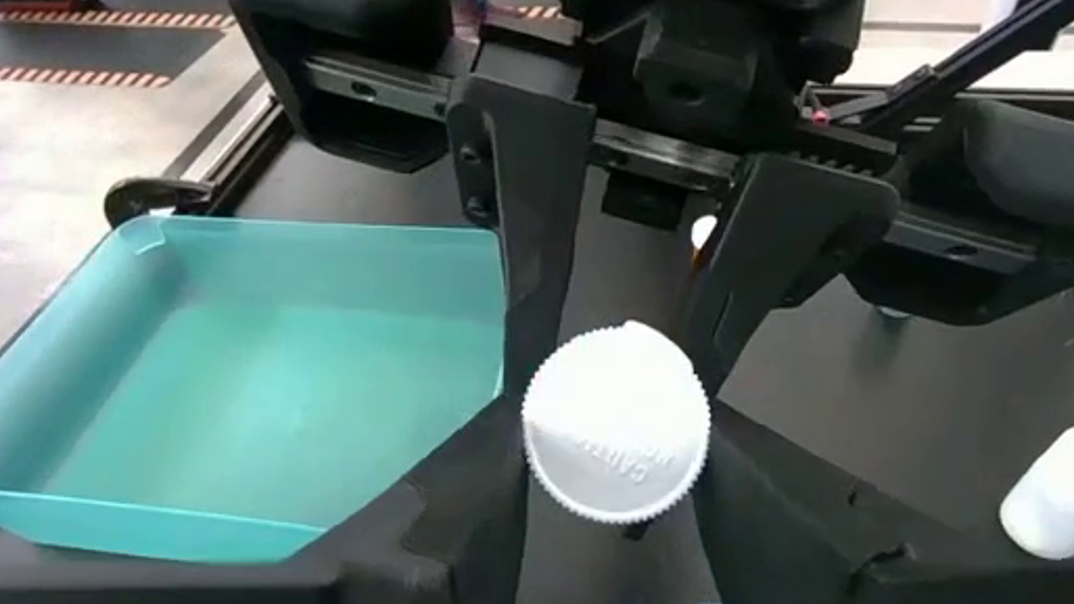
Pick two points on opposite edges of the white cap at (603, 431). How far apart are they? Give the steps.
True size ≈ 2.6 cm
Edges: (531, 468), (701, 383)
Apparent size = √((701 − 531)² + (468 − 383)²) = 190 px
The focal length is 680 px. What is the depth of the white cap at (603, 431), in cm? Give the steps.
Depth = focal length × true size ÷ apparent size = 680 × 2.6 ÷ 190 = 9.3 cm
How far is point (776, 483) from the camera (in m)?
0.074
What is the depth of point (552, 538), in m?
0.324
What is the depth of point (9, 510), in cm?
29.3
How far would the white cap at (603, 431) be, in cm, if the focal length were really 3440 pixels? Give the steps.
Depth = focal length × true size ÷ apparent size = 3440 × 2.6 ÷ 190 = 47.1 cm
